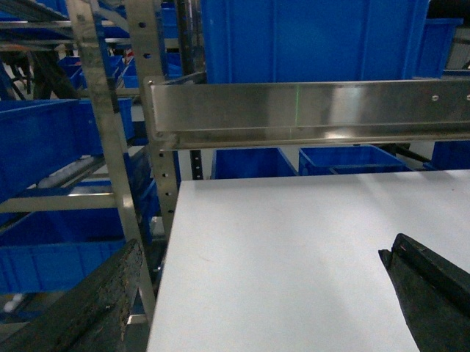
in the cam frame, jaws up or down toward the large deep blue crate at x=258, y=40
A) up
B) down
A) up
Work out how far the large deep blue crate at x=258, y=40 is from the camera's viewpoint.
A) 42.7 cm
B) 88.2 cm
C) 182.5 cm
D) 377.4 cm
A) 42.7 cm
